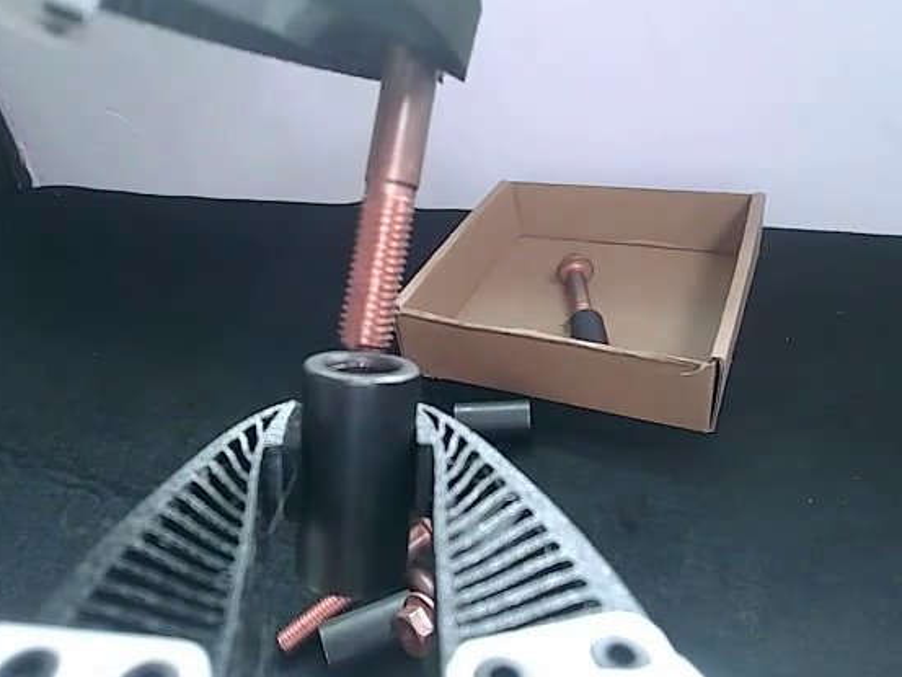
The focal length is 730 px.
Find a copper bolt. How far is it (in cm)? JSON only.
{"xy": [389, 198], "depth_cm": 11.9}
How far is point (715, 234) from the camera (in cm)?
42.2
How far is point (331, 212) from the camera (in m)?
0.568
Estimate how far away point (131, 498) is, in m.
0.345
